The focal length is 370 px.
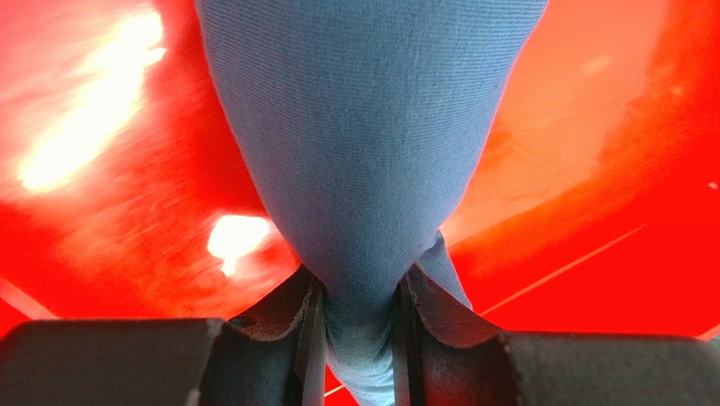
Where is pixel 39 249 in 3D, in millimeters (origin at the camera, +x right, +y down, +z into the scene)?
(-115, 15, 127)

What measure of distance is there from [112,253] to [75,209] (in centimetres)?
2.1

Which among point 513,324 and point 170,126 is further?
point 513,324

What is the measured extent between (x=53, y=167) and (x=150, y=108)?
0.036 metres

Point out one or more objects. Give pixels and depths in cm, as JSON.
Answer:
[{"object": "t-shirt", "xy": [372, 135], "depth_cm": 7.8}]

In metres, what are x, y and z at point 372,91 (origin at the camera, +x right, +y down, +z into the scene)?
(0.001, -0.023, 0.073)

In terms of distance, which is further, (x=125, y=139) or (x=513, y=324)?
(x=513, y=324)

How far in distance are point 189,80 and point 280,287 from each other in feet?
0.243

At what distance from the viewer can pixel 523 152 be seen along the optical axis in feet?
0.617

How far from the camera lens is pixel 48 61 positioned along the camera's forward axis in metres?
0.102

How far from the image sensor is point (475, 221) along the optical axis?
0.662ft

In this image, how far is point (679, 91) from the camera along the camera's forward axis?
0.210 metres

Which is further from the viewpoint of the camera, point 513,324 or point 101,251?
point 513,324

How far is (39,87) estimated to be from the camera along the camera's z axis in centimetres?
10.4

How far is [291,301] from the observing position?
0.086m

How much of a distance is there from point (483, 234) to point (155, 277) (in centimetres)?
16.6

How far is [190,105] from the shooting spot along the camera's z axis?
0.121 meters

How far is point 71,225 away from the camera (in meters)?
0.127
